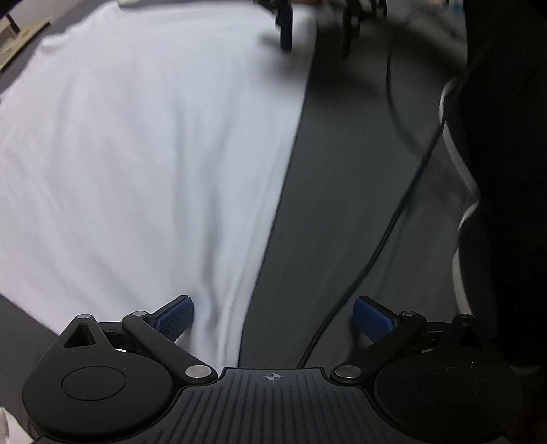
Operator: Estimate depth: the surface at (433, 248). Tell me briefly.
Robot: Estimated at 0.181 m.
Operator: What distance is there between the surface at (395, 164) and the surface at (433, 248)? Tell me briefly.
Robot: Approximately 0.077 m.
Operator: Not the pixel distance, the real one: how far is the surface at (131, 129) from the surface at (424, 256)? Tell me briefly.
Robot: Around 0.281 m, point to point.
Operator: Depth to the surface at (121, 132), please. Tell me briefly.
Robot: 0.205 m from the camera.
Operator: I want to know how far the surface at (131, 129) is from the camera. Tell me briefly.
Robot: 0.205 m.
Operator: Estimate depth: the surface at (424, 256). Answer in a sentence.
Robot: I'd estimate 0.181 m.
Operator: Depth of the surface at (395, 164) from the viewer? Tell me briefly.
Robot: 0.196 m or so.
